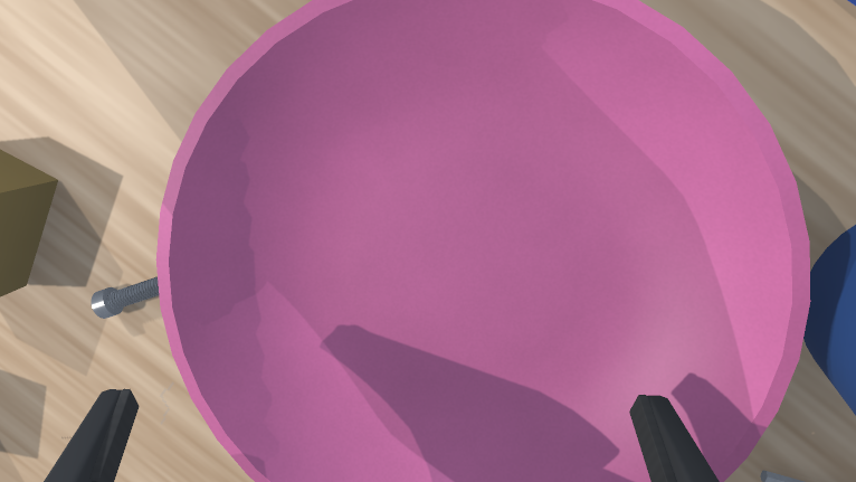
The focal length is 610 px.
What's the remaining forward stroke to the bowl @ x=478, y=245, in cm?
Approx. 3.5 centimetres.
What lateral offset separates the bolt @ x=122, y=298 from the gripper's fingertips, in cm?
7.0 centimetres to the left.
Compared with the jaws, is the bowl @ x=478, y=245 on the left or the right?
Right.
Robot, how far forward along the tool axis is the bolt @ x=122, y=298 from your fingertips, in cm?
Approx. 3.8 centimetres.
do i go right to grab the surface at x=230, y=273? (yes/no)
No.
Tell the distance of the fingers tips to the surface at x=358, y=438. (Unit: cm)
Approx. 3.5 centimetres.
